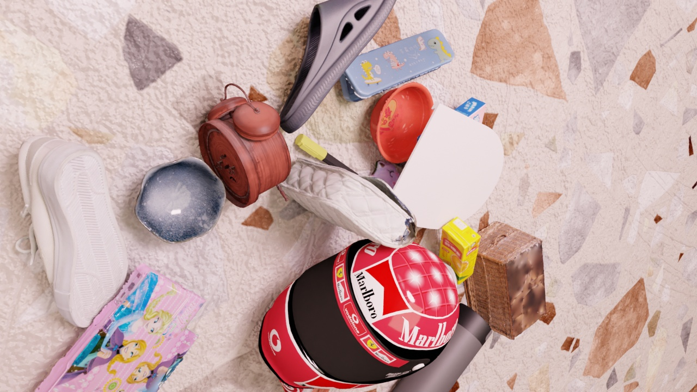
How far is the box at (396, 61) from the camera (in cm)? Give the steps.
Opposite edges: (341, 85), (448, 43)
Physical span across the line of sight ≈ 17.8 cm
Apparent span = sqrt((448 - 341)^2 + (85 - 43)^2) = 115 px
Focal length ≈ 500 px
Depth = focal length * physical span / apparent span = 500 * 17.8 / 115 = 77.4 cm
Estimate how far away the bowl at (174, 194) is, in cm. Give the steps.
Opposite edges: (136, 200), (225, 200)
Physical span across the line of sight ≈ 11.4 cm
Apparent span = 225 - 136 = 89 px
Depth = focal length * physical span / apparent span = 500 * 11.4 / 89 = 64.0 cm
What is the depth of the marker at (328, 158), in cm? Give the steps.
Opposite edges: (299, 134), (356, 173)
Physical span across the line of sight ≈ 10.6 cm
Apparent span = sqrt((356 - 299)^2 + (173 - 134)^2) = 69 px
Depth = focal length * physical span / apparent span = 500 * 10.6 / 69 = 76.8 cm
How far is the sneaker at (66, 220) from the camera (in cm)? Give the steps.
Opposite edges: (37, 136), (86, 326)
Physical span across the line of sight ≈ 22.7 cm
Apparent span = sqrt((86 - 37)^2 + (326 - 136)^2) = 196 px
Depth = focal length * physical span / apparent span = 500 * 22.7 / 196 = 57.9 cm
